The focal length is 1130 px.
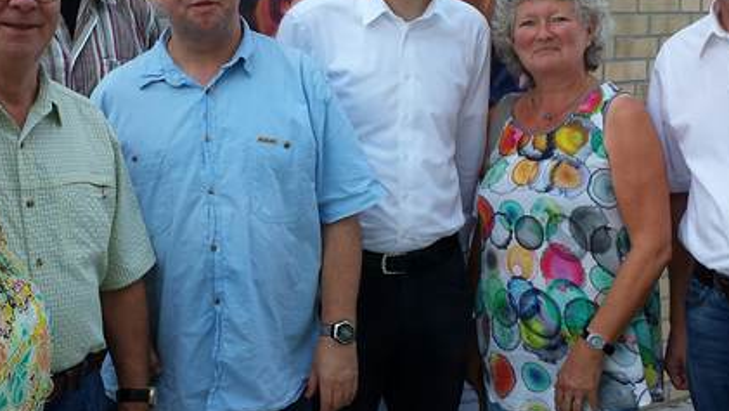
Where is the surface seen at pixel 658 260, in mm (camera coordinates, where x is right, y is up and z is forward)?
(706, -131, 2759)

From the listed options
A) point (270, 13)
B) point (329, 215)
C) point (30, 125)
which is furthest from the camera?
point (270, 13)

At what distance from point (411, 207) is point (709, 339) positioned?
815mm

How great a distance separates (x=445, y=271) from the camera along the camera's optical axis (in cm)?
302

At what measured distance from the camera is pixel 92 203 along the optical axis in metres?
2.28

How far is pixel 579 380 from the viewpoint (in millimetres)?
2766

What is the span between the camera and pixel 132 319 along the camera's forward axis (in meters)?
2.47

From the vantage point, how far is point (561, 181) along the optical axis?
9.13ft

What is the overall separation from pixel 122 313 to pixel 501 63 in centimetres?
133

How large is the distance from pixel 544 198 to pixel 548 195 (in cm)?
1

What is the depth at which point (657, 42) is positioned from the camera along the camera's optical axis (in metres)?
5.14

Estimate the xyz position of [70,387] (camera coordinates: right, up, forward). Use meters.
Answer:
(-0.60, -0.37, 2.30)

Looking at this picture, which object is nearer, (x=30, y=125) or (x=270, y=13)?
(x=30, y=125)

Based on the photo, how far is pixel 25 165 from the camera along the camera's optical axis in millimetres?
2210

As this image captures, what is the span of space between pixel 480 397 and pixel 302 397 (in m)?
0.74

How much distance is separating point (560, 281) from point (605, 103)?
45 centimetres

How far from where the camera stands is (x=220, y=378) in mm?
2600

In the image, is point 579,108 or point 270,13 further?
point 270,13

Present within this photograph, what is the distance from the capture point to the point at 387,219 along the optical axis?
115 inches

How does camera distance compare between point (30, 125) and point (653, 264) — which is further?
point (653, 264)

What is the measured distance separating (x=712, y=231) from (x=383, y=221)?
820 mm

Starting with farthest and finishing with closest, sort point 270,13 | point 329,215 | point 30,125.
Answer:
point 270,13, point 329,215, point 30,125

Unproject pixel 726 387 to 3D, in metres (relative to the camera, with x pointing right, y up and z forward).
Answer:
(0.90, -0.45, 2.90)
